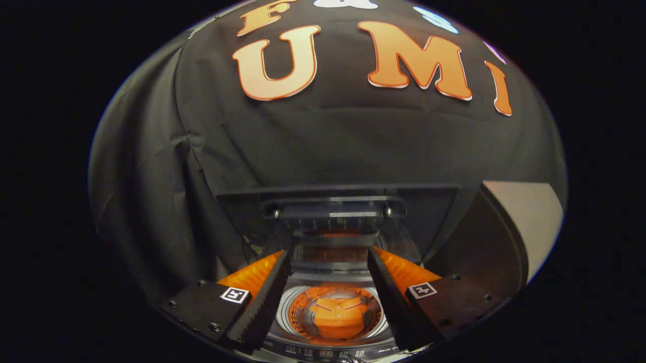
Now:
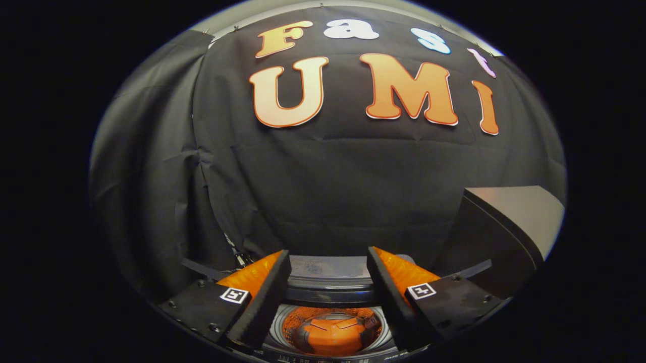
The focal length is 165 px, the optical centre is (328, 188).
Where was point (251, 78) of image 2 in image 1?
[234, 55]
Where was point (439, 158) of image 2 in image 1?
[450, 132]
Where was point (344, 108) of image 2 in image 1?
[343, 75]
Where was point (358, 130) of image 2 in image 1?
[360, 99]
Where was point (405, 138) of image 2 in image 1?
[413, 108]
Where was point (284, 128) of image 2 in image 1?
[275, 101]
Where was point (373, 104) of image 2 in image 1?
[376, 71]
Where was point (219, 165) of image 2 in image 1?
[211, 146]
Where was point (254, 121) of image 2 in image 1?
[241, 96]
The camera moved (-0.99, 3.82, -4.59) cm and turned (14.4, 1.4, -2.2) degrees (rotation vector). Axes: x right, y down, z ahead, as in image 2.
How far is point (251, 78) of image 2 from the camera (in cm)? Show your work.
Same point in image 1: (234, 55)
Lens distortion: too large to triangulate
Estimated depth ≈ 47.6 cm
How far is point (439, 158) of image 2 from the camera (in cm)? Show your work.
Same point in image 1: (450, 132)
Lens distortion: too large to triangulate
Estimated depth ≈ 50.4 cm
